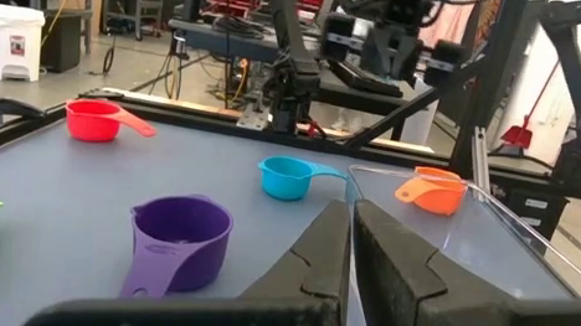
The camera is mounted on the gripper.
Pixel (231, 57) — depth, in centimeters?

116.9 cm

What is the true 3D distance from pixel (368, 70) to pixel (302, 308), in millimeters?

504 mm

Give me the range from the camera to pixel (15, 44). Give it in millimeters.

3577 mm

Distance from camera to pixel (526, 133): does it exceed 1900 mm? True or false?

true

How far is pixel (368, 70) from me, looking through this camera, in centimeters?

51.1 cm

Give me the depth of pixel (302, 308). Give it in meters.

0.036 m

